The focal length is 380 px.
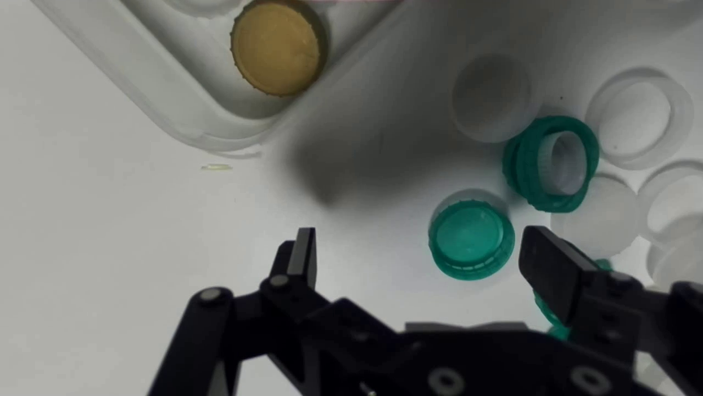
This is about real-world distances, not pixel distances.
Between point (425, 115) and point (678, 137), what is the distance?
0.118 m

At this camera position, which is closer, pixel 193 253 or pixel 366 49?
pixel 366 49

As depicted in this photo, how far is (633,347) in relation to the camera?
81mm

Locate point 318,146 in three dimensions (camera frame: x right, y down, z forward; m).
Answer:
(-0.013, -0.024, 0.180)

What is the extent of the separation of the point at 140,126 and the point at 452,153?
14.8cm

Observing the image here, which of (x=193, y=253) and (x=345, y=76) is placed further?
(x=193, y=253)

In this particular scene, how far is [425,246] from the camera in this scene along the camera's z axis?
0.636 ft

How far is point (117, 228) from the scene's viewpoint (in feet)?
0.636

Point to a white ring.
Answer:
(560, 165)

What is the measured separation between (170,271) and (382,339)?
154 millimetres

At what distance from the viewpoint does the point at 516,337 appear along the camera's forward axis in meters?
0.086

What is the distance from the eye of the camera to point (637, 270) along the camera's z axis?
195 mm

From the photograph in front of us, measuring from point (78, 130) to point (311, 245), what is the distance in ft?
0.429

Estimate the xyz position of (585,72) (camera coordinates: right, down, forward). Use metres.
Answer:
(0.106, -0.056, 0.167)

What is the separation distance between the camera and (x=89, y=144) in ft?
0.594

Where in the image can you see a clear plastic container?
[154,82]

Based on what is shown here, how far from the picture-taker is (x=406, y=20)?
162 mm

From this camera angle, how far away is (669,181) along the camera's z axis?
18.0 centimetres

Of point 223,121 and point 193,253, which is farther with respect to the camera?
point 193,253
